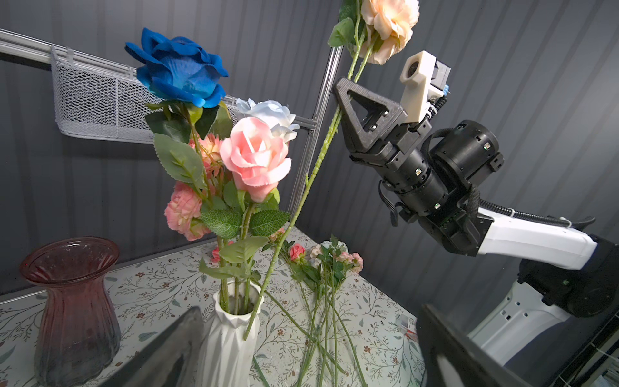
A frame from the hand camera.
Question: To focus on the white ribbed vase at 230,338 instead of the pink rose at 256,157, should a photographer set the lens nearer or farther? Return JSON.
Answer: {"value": "farther"}

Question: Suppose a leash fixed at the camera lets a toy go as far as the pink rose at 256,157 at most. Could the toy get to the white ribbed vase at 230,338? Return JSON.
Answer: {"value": "no"}

